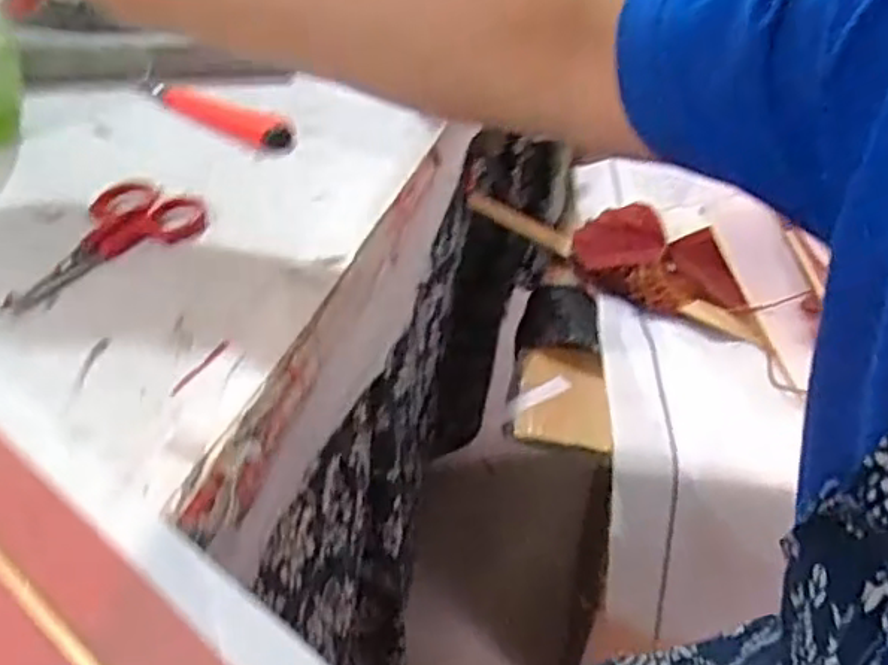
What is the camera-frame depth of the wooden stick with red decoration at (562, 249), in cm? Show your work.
Opposite edges: (467, 200), (766, 343)
Actual span across the view ≈ 32.5 cm
Span in the image = √((766 - 467)² + (343 - 200)²) = 331 px
Focal length ≈ 830 px
Distance from the camera = focal length · actual span / span in the image = 830 · 32.5 / 331 = 81.5 cm
